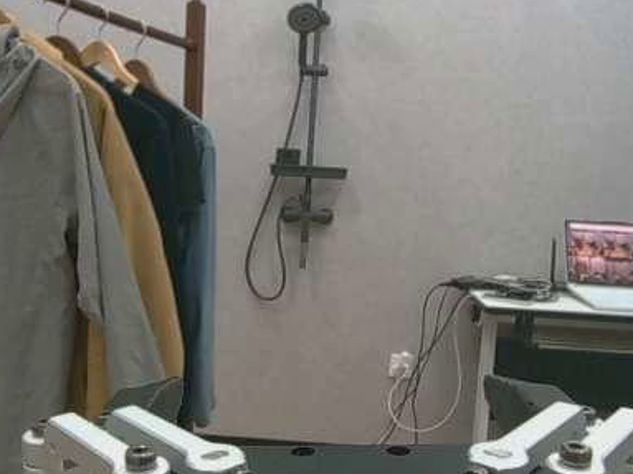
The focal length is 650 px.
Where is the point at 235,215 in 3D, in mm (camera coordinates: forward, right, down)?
(2432, -303, -80)

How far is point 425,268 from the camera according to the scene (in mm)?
2433

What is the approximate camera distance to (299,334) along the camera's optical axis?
8.091 feet

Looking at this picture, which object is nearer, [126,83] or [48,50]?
[48,50]

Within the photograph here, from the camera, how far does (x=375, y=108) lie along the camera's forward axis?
7.828 feet

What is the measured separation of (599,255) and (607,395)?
18.72 inches

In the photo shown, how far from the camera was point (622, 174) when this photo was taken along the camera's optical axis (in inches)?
93.92

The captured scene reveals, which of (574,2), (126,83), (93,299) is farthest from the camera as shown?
(574,2)

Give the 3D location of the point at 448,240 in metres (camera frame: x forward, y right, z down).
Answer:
(2.422, 0.488, 0.012)

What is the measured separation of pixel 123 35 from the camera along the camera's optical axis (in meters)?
2.34

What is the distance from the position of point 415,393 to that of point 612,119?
1.23 meters

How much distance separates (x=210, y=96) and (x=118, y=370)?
1660 mm

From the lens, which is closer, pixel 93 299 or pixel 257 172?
pixel 93 299

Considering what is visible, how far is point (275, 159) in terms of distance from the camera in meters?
2.41

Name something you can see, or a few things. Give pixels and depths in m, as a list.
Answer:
- grey hooded jacket (4, 265): 0.951 m
- garment (202, 268): 1.219 m

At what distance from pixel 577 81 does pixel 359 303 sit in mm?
1127

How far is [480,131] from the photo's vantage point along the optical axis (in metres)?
2.38

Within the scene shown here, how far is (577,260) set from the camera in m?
2.21
